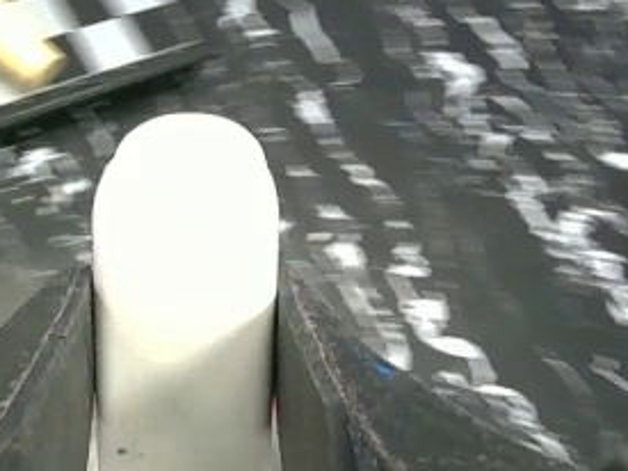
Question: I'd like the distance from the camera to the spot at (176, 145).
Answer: 13.4 centimetres

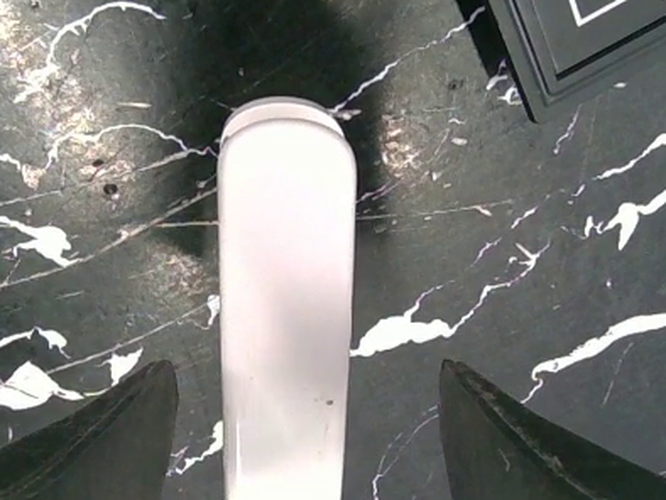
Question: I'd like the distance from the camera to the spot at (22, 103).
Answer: 15.4 centimetres

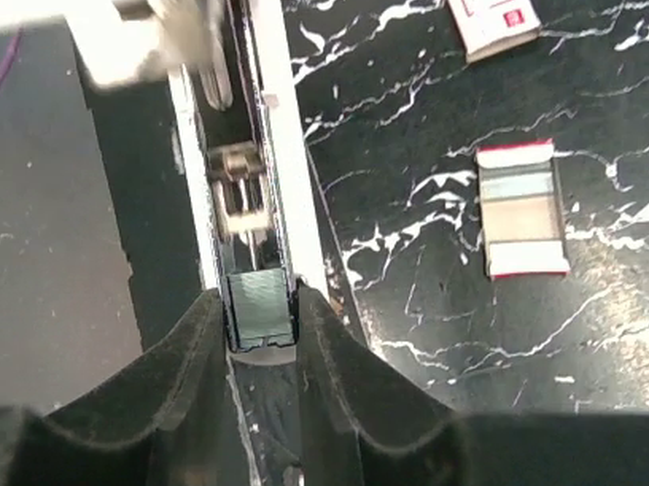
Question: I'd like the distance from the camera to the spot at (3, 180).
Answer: 43.2 centimetres

